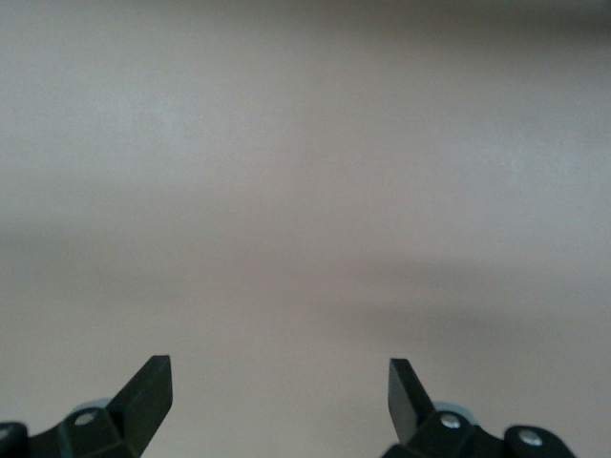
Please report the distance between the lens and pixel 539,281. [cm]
53.2 centimetres
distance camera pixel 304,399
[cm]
56.2 centimetres
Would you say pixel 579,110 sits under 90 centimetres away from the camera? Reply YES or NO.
YES
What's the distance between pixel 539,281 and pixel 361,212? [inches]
11.0 inches
